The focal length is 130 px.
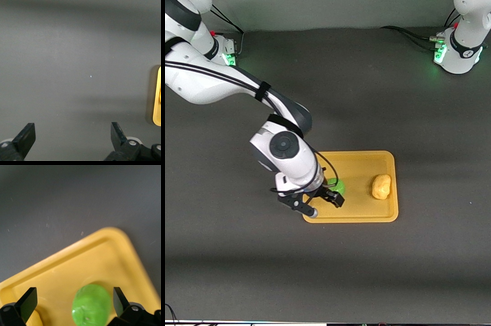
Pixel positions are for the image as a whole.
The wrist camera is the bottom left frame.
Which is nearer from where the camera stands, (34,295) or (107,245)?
(34,295)

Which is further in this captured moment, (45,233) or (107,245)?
(45,233)

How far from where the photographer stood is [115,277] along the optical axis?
0.838ft

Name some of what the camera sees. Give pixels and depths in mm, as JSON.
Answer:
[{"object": "apple", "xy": [91, 304], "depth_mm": 199}, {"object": "tray", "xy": [73, 262], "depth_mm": 273}]

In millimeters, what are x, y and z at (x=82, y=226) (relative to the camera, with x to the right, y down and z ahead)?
(4, -39, 266)

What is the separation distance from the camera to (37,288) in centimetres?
29.8

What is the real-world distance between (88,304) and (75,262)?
9.4cm

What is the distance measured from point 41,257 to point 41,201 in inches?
4.87

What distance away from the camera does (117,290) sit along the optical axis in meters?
0.137

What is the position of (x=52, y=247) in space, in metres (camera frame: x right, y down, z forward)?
(-0.060, 0.004, 0.284)

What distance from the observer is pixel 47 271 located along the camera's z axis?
28.8 cm

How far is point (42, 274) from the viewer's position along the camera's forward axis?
0.957 ft

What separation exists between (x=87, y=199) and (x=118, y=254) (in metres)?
0.124

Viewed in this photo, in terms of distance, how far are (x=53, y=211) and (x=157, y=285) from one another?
0.838 feet

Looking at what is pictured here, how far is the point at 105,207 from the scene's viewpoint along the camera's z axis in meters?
0.253

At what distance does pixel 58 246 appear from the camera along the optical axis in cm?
28.1

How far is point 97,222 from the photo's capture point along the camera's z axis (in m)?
0.258

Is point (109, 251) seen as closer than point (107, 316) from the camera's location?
No
